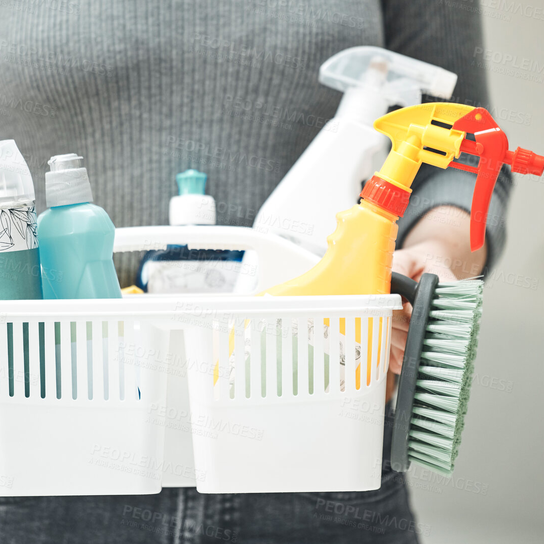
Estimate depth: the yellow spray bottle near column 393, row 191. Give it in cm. 51 cm
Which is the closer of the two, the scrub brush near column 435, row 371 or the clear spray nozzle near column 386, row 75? the scrub brush
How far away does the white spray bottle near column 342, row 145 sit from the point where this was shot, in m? 0.65 m
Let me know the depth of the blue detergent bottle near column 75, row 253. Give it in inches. 20 in
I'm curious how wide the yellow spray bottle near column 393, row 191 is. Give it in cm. 10 cm
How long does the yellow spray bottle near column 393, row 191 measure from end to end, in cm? 23 cm
